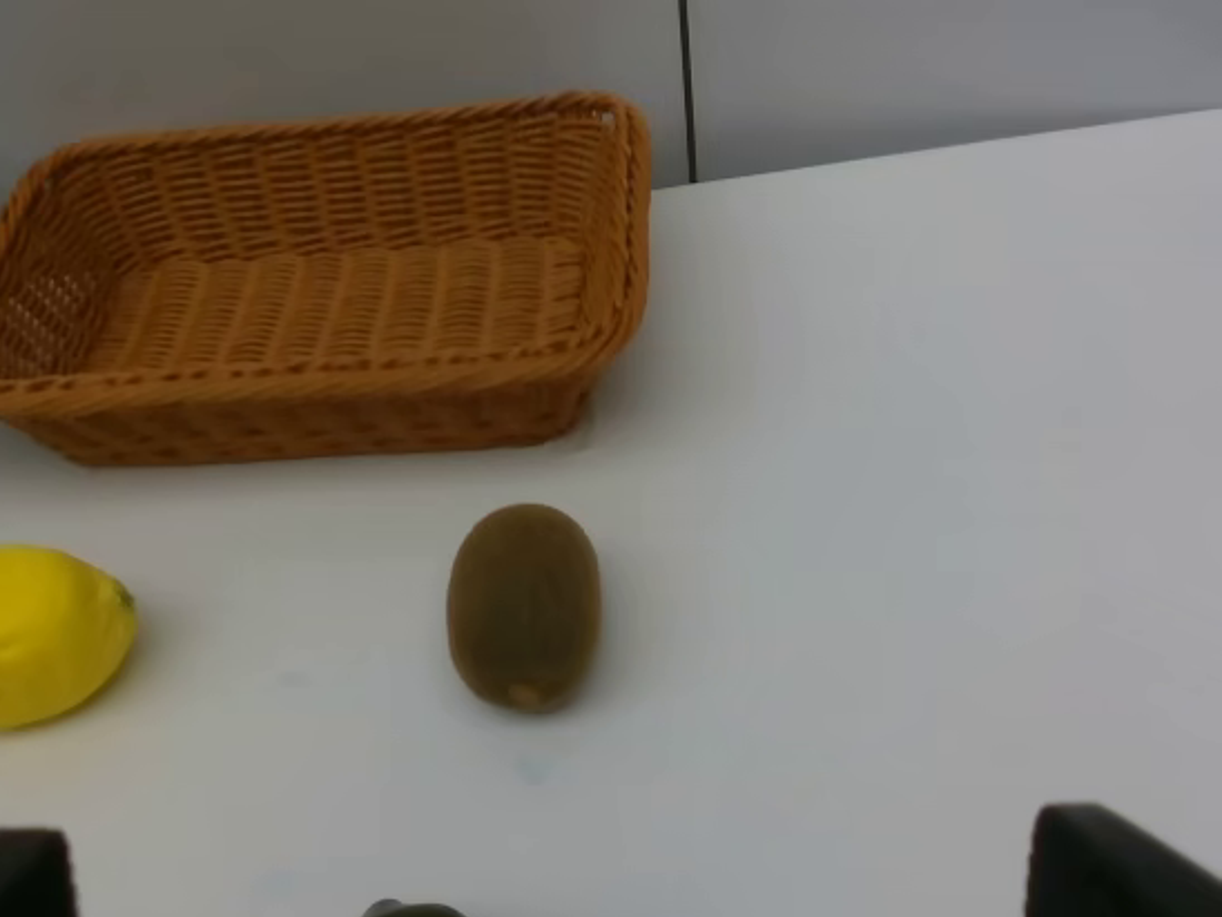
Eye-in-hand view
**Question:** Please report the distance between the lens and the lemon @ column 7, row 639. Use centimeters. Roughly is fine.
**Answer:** ~45 centimeters

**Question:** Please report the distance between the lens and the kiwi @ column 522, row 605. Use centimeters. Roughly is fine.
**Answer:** ~44 centimeters

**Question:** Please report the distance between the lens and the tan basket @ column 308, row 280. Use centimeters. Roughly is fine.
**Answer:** ~66 centimeters

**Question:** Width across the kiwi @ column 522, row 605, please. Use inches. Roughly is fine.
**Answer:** ~2 inches

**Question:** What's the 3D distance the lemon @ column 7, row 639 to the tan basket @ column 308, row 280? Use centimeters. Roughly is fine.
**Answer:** ~27 centimeters

